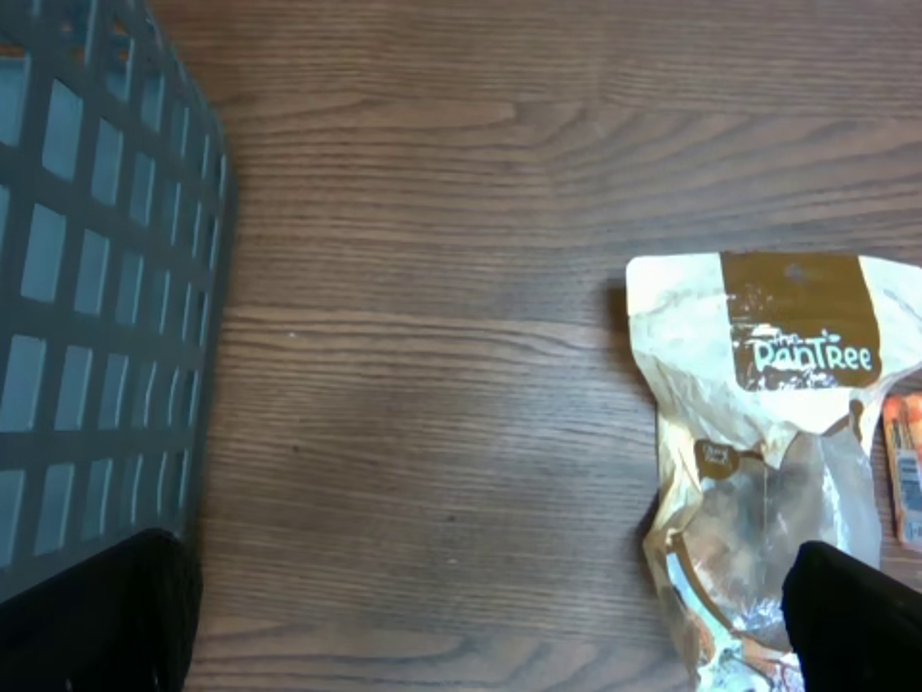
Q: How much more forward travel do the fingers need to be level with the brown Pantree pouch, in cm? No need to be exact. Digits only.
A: 18
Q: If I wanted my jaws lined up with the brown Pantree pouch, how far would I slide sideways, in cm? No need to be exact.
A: right: 13
